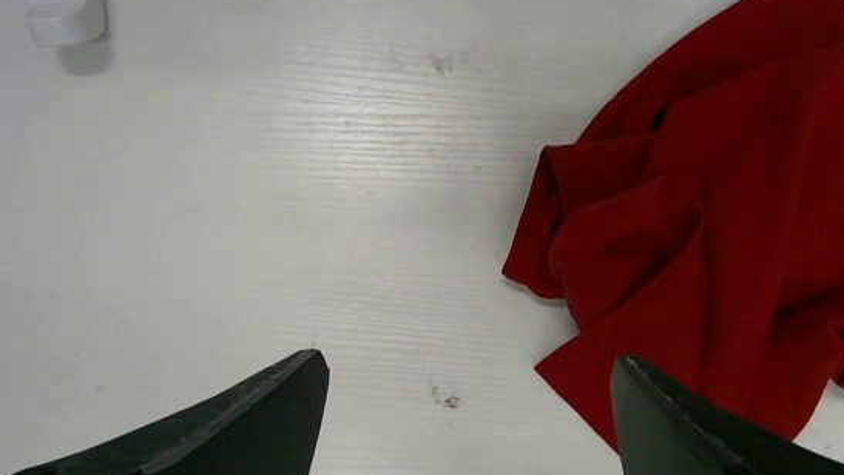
How far do I need to slide sideways to line up with the cloth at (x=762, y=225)?
Approximately 13.9 cm to the right.

Determine the axial distance between the fingertips and the cloth.
The cloth is 13.1 cm ahead.

